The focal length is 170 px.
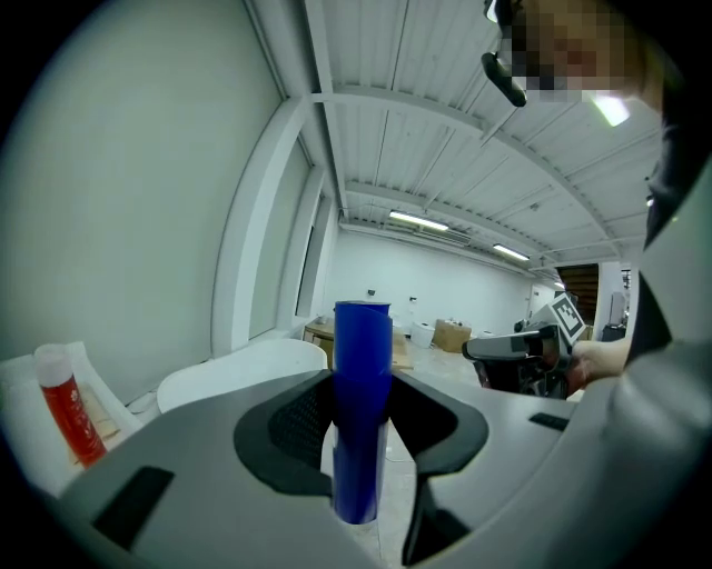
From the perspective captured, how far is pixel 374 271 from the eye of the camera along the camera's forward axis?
4.272m

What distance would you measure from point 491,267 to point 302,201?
5315 mm

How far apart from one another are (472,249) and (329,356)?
4.555 m

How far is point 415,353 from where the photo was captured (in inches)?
129.39

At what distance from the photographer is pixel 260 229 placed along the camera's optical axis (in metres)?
1.060

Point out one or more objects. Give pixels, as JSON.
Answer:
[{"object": "bottle", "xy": [362, 399]}]

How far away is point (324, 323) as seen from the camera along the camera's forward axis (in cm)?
218.9

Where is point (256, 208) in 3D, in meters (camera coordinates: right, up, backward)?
(-0.663, 0.520, -0.947)

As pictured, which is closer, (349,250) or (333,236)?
(333,236)

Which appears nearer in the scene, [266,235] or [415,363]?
[266,235]

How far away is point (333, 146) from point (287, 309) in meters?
2.077

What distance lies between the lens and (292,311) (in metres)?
1.955

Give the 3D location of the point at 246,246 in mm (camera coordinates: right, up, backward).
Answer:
(-710, 264, -945)

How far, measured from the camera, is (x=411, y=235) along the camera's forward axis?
3.899 meters

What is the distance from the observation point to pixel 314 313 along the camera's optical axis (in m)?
3.074

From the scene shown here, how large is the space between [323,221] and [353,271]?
5.577ft

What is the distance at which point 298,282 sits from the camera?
2.010 metres

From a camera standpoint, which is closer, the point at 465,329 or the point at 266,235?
the point at 266,235
